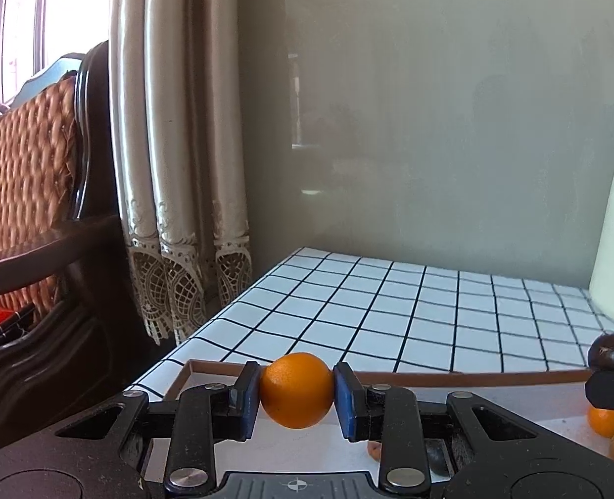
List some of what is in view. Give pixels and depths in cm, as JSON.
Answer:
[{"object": "checked worktop", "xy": [397, 315], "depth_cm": 37.7}, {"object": "orange", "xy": [296, 390], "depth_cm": 12.6}]

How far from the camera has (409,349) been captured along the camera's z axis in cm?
31.8

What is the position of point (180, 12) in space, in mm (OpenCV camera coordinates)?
(-176, -345, 429)

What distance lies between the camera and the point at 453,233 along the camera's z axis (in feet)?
1.653

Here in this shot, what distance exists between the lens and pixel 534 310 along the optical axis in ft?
1.224

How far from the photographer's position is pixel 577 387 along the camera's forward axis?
19.9 centimetres

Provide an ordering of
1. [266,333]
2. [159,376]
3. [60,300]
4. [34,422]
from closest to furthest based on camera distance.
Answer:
[159,376] → [266,333] → [34,422] → [60,300]

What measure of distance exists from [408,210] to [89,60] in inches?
23.60

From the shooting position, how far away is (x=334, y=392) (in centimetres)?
13.1

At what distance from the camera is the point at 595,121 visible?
37.1 centimetres

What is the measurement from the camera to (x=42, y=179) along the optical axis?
571 mm

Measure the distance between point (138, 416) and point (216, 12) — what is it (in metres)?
0.541

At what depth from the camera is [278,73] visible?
21.02 inches

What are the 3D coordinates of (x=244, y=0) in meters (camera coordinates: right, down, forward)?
(-0.100, -0.420, 0.513)

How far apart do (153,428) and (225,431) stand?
0.021 metres

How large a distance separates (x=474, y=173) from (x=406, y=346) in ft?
0.926

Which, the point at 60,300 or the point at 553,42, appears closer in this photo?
the point at 553,42

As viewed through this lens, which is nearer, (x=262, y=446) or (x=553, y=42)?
(x=262, y=446)
